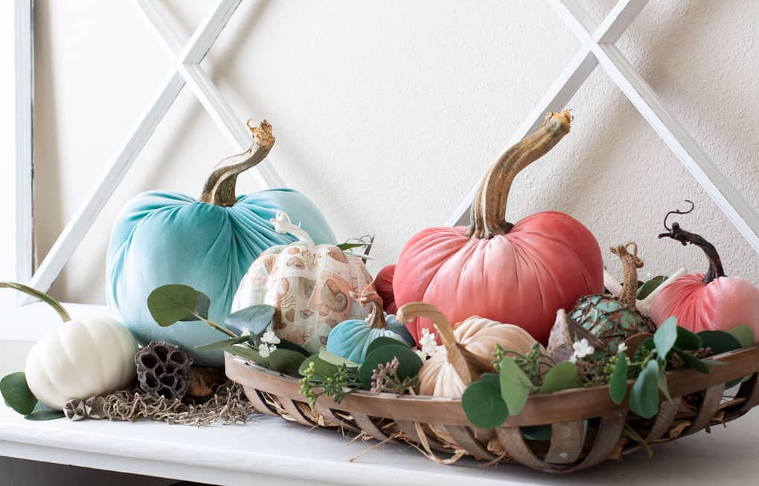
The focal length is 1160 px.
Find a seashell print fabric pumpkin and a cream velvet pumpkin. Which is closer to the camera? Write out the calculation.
Seashell print fabric pumpkin: pixel (305, 290), depth ~ 113.3 cm
Cream velvet pumpkin: pixel (463, 349), depth ~ 94.4 cm
Depths: 94.4 < 113.3
Closer to the camera: cream velvet pumpkin
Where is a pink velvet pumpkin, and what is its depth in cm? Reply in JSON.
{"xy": [504, 254], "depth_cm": 108.1}
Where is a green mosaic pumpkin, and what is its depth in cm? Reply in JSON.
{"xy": [615, 307], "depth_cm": 103.0}
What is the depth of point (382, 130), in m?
1.573
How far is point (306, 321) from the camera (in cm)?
112.5
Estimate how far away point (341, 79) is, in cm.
159.8
